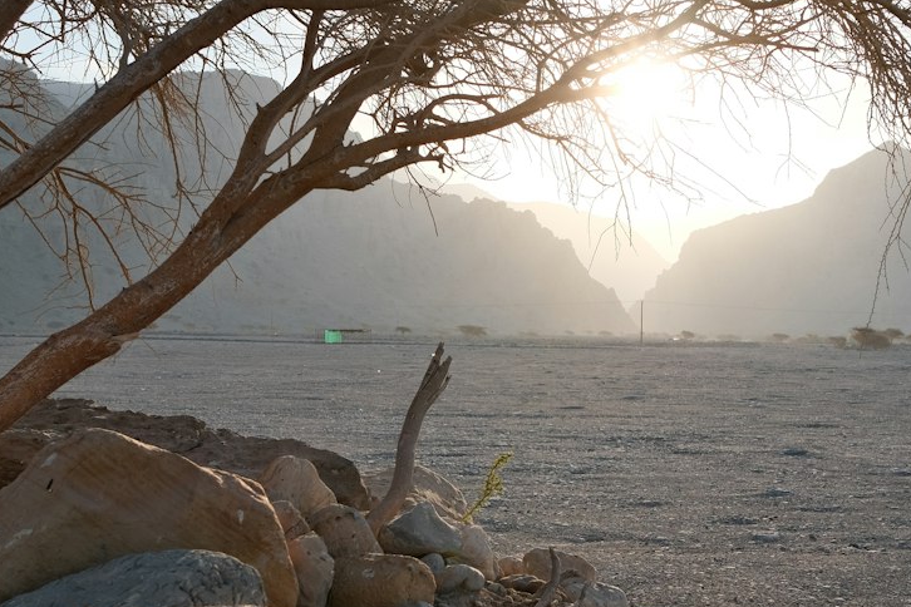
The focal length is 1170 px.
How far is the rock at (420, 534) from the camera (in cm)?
426.2
